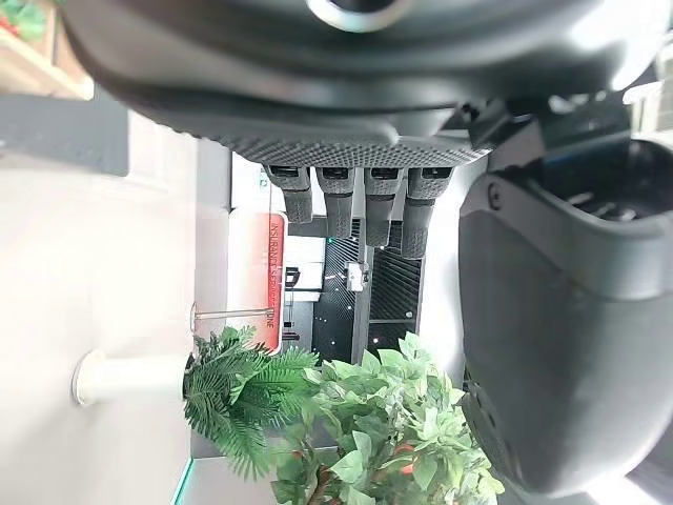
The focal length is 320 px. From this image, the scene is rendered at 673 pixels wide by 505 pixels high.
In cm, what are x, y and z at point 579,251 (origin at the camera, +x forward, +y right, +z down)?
(5.0, 3.6, -0.2)

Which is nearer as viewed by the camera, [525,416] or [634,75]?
[634,75]

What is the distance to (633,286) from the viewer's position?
0.048 metres

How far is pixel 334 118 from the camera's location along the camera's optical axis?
0.176 feet

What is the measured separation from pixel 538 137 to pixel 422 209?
4.11 inches

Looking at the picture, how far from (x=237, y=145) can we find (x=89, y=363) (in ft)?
5.914

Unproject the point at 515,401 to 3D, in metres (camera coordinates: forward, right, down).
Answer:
(0.074, 0.038, 0.032)

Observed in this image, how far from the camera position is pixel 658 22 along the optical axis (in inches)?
1.54

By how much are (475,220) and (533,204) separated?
0.055 ft

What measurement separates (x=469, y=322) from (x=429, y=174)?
0.062m

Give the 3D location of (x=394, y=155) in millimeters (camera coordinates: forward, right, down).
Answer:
(79, 10, -27)

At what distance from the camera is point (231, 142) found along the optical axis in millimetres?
70

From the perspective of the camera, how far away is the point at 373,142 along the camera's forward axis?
0.210 feet

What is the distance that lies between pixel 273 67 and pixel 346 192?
12.2 cm

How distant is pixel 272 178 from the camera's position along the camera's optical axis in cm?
13.6

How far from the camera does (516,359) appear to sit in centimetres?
7.0

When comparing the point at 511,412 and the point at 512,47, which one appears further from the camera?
the point at 511,412

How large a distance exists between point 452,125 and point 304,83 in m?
0.029

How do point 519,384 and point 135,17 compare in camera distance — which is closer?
point 135,17

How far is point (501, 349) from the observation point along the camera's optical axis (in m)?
0.074

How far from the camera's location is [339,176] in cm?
14.7
